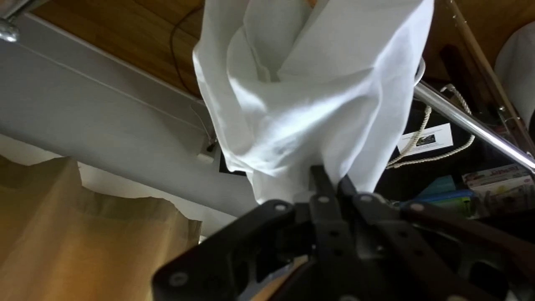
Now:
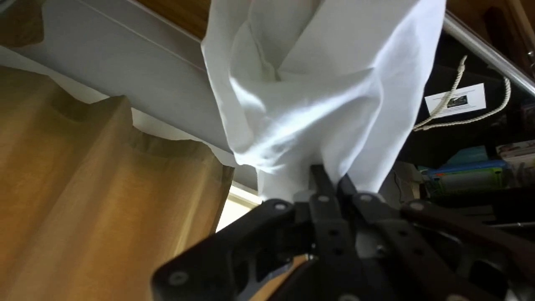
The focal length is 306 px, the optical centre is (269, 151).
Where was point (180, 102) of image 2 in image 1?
[138, 150]
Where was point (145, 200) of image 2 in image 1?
[98, 274]
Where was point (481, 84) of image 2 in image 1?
[448, 124]
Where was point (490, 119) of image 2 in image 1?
[457, 155]
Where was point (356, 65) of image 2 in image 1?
moved
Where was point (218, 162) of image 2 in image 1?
[183, 217]
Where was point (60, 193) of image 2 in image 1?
out of view
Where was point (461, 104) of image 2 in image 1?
[429, 142]
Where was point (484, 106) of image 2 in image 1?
[451, 143]
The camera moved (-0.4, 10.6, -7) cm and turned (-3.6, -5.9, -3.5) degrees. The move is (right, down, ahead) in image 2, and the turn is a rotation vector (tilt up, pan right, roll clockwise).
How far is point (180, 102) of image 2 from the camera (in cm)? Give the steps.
Same point in image 1: (138, 150)
Lens distortion: small
Corrected for the turn = (138, 150) rotated by (3.6, 5.9, 3.5) degrees = (174, 124)
Parallax in y = 124 − 102 = 22 px
Pixels from centre = 124 − 151 = -27 px
Depth = (focal length × move down − pixels from centre × move ahead) ÷ parallax = (306 × 10.6 − (-27) × (-7)) ÷ 22 = (3243.6 − 189) ÷ 22 = 3054.6 ÷ 22 = 138.8 cm
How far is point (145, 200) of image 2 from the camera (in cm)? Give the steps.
Same point in image 1: (98, 274)
Lens distortion: small
Corrected for the turn = (98, 274) rotated by (3.6, 5.9, 3.5) degrees = (134, 238)
Parallax in y = 238 − 200 = 38 px
Pixels from centre = 238 − 151 = 87 px
Depth = (focal length × move down − pixels from centre × move ahead) ÷ parallax = (306 × 10.6 − 87 × (-7)) ÷ 38 = (3243.6 − (-609)) ÷ 38 = 3852.6 ÷ 38 = 101.4 cm
